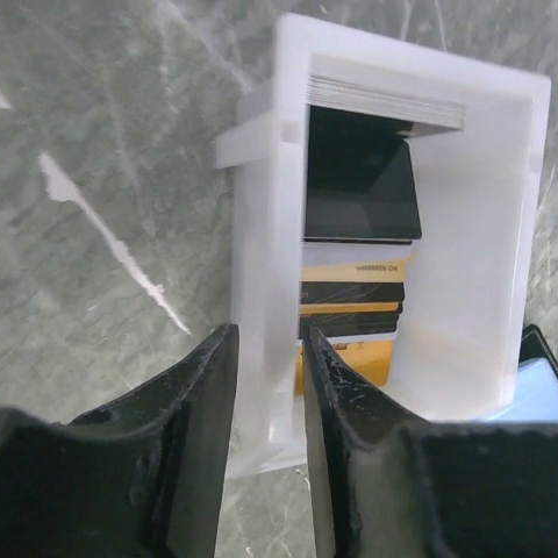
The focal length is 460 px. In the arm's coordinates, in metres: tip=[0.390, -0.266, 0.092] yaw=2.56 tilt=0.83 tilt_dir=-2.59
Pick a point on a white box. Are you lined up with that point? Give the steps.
White box: pixel (453, 372)
Going straight down, the gripper lands at: (287, 336)
Error right in the image ≈ 0.102 m
Error up in the image ≈ -0.036 m
Image right, in the arm's axes = (cos(yaw), sin(yaw)) = (cos(2.56), sin(2.56)) = (-0.836, 0.549)
Image up, in the arm's axes = (-sin(yaw), cos(yaw)) = (-0.549, -0.836)
Move = error right · image right + error up · image up = 0.102 · (-0.836, 0.549) + (-0.036) · (-0.549, -0.836) = (-0.066, 0.086) m
New position = tip + move = (0.390, -0.266) + (-0.066, 0.086) = (0.324, -0.180) m
Length of the move = √((-0.066)² + 0.086²) = 0.108 m
Lined up (within 0.02 m)? 0.108 ≥ 0.02, so no
